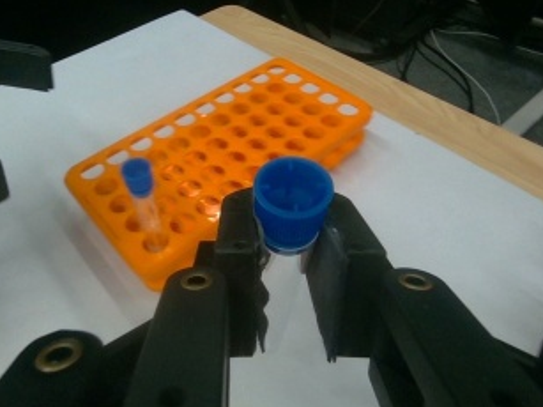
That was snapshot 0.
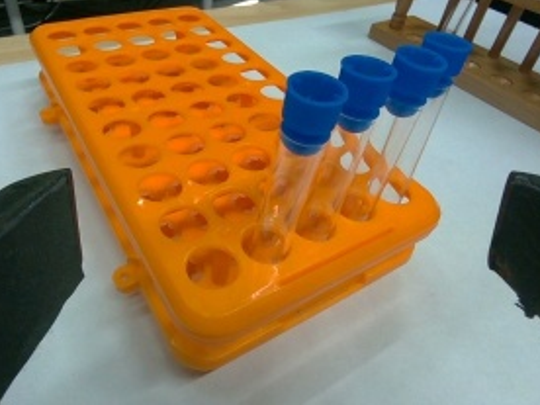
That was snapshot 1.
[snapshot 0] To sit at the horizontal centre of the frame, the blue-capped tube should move right.
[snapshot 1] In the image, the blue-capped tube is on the right.
